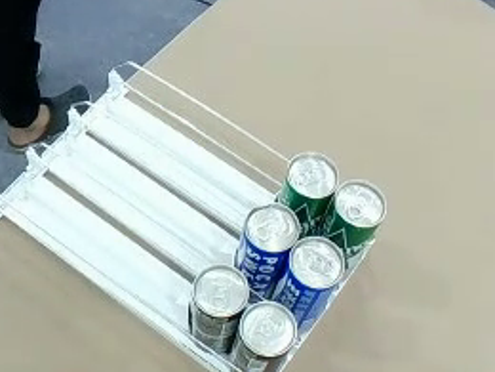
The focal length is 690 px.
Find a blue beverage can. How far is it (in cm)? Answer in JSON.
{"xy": [273, 229], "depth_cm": 61.8}
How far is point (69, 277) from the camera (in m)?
0.757
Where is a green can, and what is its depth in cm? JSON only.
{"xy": [311, 178], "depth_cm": 63.9}
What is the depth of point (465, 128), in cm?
83.4
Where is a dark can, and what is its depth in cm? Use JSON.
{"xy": [217, 290], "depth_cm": 61.5}
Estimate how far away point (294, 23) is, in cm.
89.9
